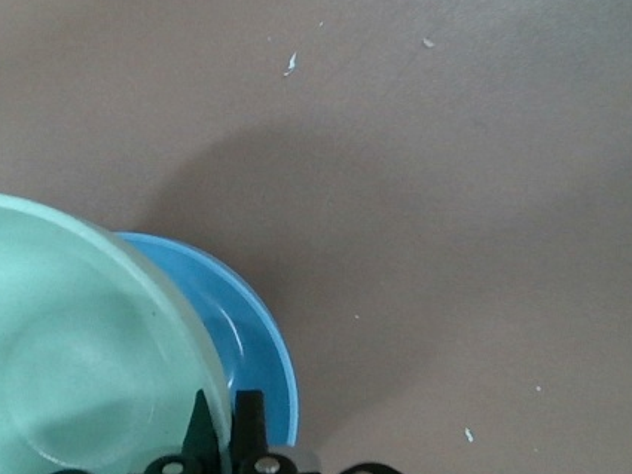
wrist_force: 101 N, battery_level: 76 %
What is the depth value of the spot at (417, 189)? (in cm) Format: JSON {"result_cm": 25.4}
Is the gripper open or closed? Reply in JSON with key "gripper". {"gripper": "closed"}
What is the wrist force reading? The wrist force reading is 101 N.
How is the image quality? Slightly soft and grainy
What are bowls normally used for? Holding food or liquids
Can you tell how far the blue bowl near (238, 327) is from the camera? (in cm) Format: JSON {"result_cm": 24.8}
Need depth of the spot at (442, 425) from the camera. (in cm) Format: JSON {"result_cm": 26.9}
